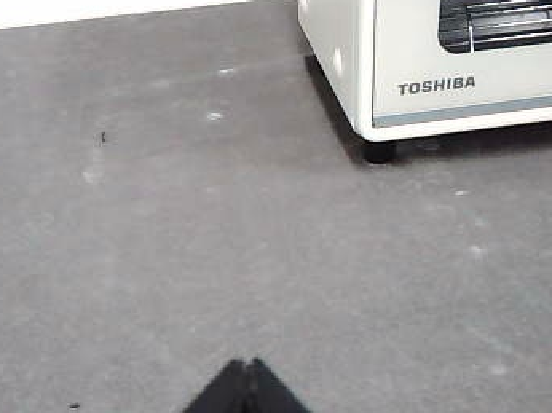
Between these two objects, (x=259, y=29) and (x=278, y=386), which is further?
(x=259, y=29)

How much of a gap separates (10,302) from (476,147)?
276 millimetres

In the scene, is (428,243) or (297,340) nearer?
(297,340)

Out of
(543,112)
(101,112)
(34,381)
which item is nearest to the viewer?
(34,381)

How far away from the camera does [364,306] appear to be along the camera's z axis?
0.32m

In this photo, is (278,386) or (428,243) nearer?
(278,386)

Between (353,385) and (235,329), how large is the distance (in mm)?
59

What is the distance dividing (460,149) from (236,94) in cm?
16.9

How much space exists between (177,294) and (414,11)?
0.590ft

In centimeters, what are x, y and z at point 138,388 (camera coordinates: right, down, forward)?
(-5.5, 7.3, 28.5)

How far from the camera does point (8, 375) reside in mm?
294

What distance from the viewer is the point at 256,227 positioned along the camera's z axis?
0.38 m

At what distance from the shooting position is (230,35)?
0.63 metres

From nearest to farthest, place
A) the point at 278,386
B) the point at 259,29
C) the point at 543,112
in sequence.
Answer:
the point at 278,386 → the point at 543,112 → the point at 259,29

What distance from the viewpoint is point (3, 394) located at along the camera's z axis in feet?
0.94

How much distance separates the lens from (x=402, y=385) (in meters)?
0.28

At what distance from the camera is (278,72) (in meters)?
0.55

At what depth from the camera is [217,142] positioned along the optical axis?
0.46 metres

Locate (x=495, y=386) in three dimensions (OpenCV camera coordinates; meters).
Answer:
(0.083, 0.069, 0.277)

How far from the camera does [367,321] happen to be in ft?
1.02

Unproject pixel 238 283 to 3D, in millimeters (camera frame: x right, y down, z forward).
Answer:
(-18, 36, 340)

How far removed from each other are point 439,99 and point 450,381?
0.550 ft

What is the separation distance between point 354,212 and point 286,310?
8.6 centimetres
